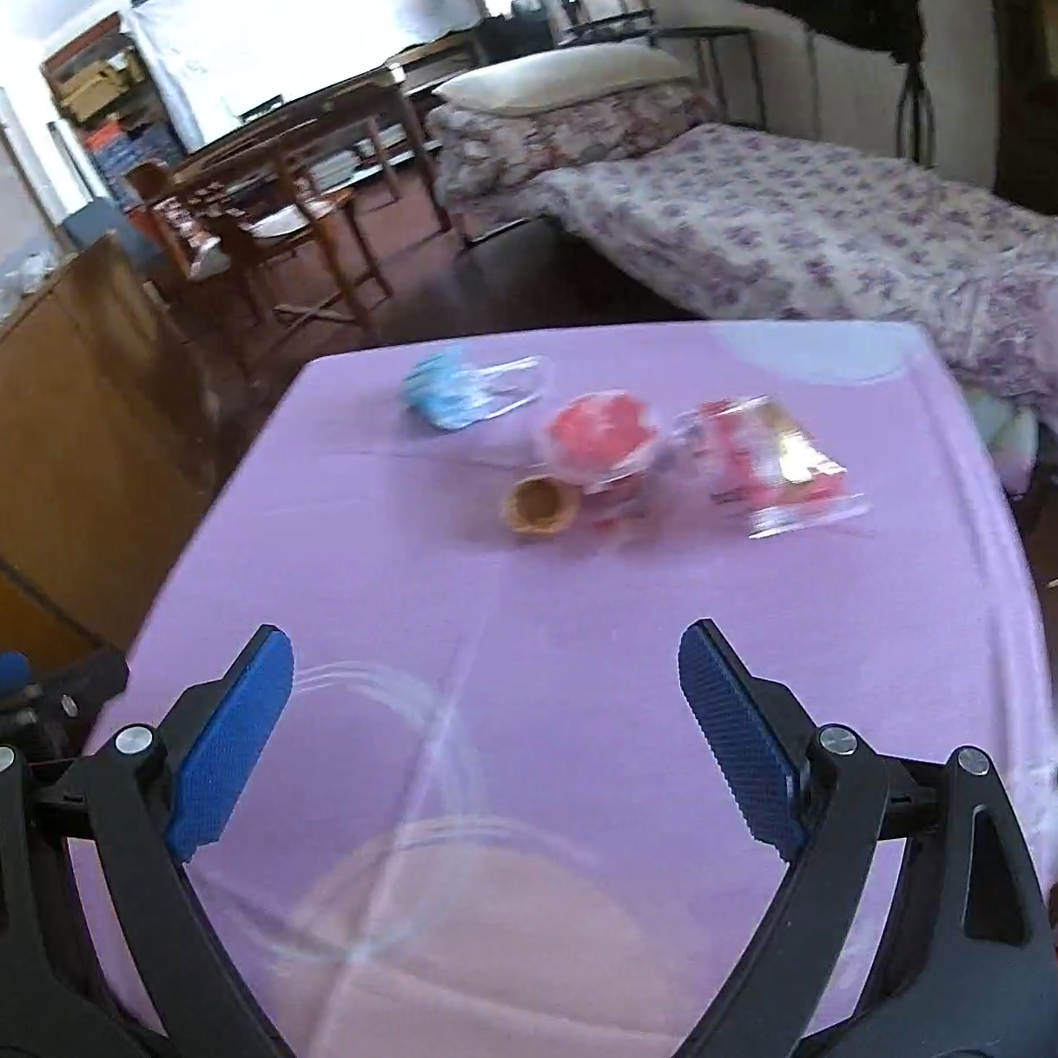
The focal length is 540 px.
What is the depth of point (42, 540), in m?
0.525
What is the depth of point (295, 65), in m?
2.239
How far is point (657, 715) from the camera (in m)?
0.179
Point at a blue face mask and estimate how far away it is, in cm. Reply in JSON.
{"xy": [453, 393], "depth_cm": 29.2}
